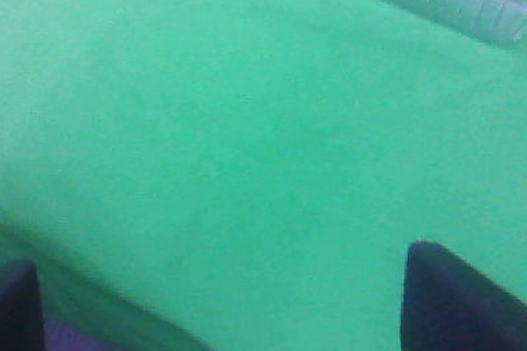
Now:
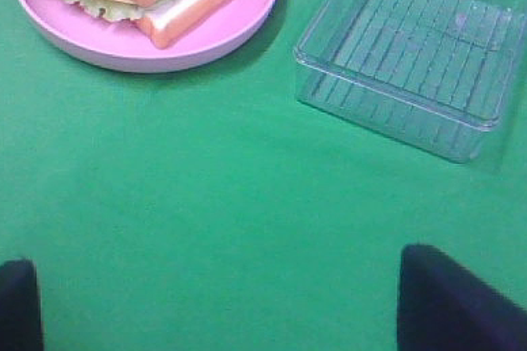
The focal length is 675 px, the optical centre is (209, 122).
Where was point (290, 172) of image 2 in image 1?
[315, 56]
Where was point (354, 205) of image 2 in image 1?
[382, 93]
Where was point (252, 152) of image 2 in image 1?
[275, 33]
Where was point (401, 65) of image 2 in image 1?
out of view
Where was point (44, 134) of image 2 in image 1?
[53, 12]
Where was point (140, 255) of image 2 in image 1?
[156, 145]
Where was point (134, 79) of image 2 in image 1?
out of view
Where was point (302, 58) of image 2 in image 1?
out of view
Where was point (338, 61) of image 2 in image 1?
out of view
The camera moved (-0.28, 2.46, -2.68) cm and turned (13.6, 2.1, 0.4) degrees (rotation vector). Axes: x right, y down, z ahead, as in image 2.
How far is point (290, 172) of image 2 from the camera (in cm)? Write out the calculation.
In image 1: (315, 56)
Lens distortion: small
Without the rotation = (315, 56) rotated by (-13.6, -2.1, -0.4) degrees = (290, 216)
Disparity in y = 216 − 172 = 44 px
Pixels from centre = 216 − 122 = 94 px
Depth = (focal length × move down − pixels from centre × move ahead) ÷ disparity = (675 × 2.46 − 94 × (-2.68)) ÷ 44 = (1660.5 − (-251.92)) ÷ 44 = 1912.42 ÷ 44 = 43.5 cm
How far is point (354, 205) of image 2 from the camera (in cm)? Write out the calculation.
In image 1: (382, 93)
Lens distortion: small
Without the rotation = (382, 93) rotated by (-13.6, -2.1, -0.4) degrees = (359, 253)
Disparity in y = 253 − 205 = 48 px
Pixels from centre = 253 − 122 = 131 px
Depth = (focal length × move down − pixels from centre × move ahead) ÷ disparity = (675 × 2.46 − 131 × (-2.68)) ÷ 48 = (1660.5 − (-351.08)) ÷ 48 = 2011.58 ÷ 48 = 41.9 cm
